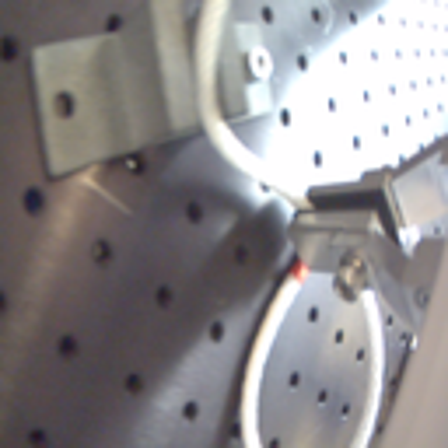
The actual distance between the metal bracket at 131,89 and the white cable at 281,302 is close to 0.084 metres.
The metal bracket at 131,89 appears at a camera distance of 0.102 metres.
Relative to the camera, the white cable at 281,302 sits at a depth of 0.144 metres.
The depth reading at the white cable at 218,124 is 0.104 metres.
